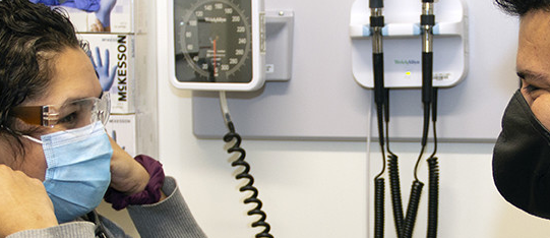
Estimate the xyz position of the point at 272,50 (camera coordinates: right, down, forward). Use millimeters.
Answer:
(-2, -142, 1440)

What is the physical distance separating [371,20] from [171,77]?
411 mm

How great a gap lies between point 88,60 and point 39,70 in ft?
0.37

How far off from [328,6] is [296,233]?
50cm

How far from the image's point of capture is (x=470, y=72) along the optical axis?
137cm

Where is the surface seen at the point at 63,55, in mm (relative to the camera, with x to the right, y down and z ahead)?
(-328, -102, 1146)

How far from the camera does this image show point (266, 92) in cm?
148

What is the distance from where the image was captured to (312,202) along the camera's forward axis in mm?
1525

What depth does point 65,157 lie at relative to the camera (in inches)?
44.5

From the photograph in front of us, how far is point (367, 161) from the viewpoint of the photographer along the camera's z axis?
1.44 meters

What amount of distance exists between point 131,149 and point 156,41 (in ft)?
0.78

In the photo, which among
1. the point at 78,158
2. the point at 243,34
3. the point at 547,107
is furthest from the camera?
the point at 243,34

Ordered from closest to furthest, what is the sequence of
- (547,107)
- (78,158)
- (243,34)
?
(547,107) < (78,158) < (243,34)

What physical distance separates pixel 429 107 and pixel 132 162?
0.57 m

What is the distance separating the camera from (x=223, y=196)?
61.9 inches

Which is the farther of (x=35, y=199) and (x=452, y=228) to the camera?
(x=452, y=228)

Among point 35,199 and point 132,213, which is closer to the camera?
point 35,199

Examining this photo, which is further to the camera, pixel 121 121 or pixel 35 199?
pixel 121 121

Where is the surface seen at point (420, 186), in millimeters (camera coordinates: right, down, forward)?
(296, 138, 1397)

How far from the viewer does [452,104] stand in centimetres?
139

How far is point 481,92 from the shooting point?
1.37 m

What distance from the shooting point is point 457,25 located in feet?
4.28

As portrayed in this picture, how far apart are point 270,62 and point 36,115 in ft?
1.63
